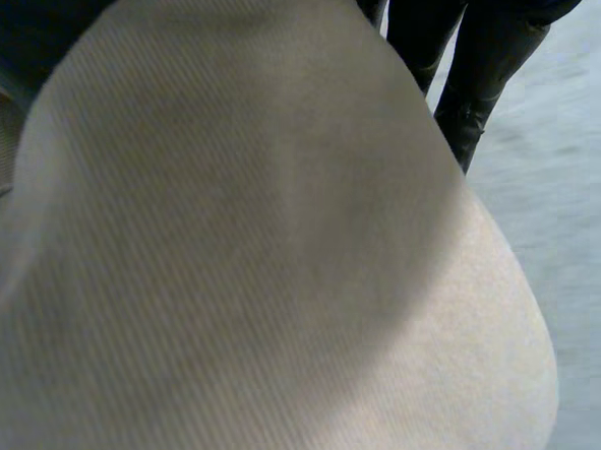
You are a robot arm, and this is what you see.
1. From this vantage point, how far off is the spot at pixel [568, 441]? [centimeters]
38.8cm
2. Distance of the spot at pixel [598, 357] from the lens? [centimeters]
40.8cm
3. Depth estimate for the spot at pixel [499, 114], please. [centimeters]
51.6cm
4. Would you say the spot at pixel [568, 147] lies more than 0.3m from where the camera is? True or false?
true
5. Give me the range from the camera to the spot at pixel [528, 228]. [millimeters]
462mm
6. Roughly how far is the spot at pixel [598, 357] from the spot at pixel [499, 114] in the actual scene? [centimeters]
30.1cm
